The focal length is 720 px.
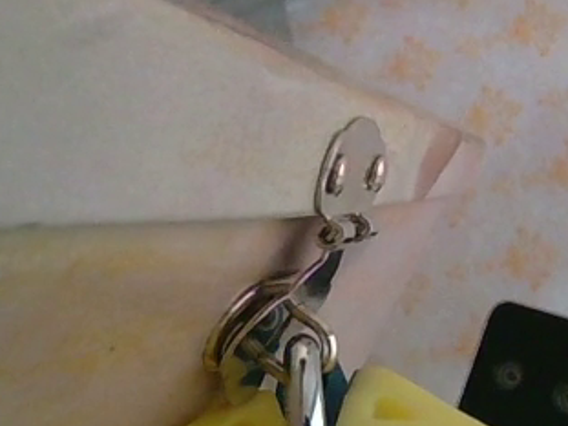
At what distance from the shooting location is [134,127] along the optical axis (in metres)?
0.063

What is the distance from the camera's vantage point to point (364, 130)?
0.094m

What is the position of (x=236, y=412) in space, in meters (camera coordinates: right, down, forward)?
(-0.005, 0.023, 0.086)

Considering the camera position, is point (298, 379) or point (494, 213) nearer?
point (298, 379)

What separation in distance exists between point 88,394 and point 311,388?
0.024 m

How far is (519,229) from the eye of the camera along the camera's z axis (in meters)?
0.675

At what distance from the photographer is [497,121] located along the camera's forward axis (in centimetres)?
68.5

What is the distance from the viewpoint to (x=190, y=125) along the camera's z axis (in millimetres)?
68

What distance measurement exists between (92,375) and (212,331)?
0.062ft

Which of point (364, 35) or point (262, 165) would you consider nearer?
point (262, 165)

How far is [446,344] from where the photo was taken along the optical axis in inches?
27.45

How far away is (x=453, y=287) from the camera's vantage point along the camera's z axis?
2.285ft

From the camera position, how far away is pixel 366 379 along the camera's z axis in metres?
0.089

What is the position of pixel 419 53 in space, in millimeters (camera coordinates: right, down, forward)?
(138, -162, 717)

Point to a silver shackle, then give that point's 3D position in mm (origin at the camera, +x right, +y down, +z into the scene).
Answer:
(307, 377), at (3, 18, 83)

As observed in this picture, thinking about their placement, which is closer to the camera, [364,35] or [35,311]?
[35,311]
